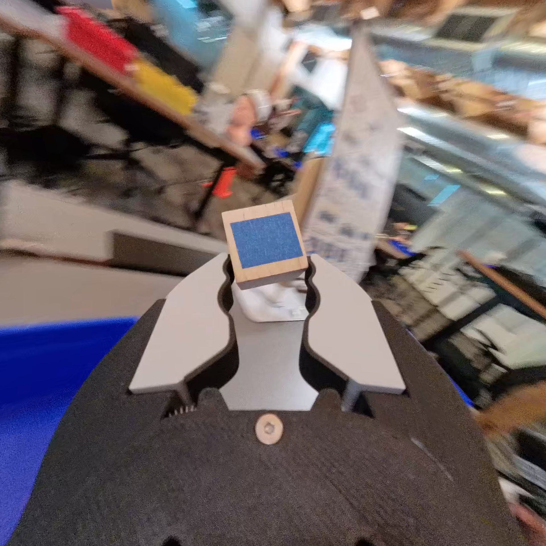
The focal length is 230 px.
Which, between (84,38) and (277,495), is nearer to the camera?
(277,495)

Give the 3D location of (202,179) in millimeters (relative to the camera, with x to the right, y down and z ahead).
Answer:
(-954, -1266, 3104)

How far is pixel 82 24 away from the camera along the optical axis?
3.327ft

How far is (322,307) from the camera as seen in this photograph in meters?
0.089

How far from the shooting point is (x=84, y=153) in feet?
5.346

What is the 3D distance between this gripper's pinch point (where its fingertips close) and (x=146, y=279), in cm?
35.9

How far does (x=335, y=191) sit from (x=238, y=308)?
12.43 inches

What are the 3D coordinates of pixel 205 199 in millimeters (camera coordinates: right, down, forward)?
(-621, -679, 2106)

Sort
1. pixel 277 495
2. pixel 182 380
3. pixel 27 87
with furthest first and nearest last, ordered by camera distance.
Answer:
pixel 27 87, pixel 182 380, pixel 277 495

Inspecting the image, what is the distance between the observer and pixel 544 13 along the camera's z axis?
2097mm

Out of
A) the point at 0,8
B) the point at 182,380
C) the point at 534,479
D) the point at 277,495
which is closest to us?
the point at 277,495

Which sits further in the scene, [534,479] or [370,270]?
[370,270]

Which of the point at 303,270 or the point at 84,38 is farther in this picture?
the point at 84,38

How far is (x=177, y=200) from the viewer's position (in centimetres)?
224.9

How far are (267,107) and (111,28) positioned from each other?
203.4 centimetres

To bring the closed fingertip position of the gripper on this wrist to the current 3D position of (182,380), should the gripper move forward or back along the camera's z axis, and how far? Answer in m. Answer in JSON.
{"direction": "back", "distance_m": 0.081}

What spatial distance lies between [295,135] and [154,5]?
148.51 inches

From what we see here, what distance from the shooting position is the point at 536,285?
1.407 m

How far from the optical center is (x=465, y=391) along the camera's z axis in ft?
5.514

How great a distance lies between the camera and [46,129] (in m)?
1.380

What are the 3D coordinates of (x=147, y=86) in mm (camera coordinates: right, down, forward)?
(-675, -1003, 1229)

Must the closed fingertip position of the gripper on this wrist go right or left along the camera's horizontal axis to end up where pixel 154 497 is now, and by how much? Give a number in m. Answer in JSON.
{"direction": "left", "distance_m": 0.020}

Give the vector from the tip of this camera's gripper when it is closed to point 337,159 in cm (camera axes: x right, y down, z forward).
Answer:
(11.7, -19.4, 26.7)

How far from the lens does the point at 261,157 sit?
4.576 meters

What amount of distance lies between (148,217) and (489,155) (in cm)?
563.4

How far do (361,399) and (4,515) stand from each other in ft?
0.965
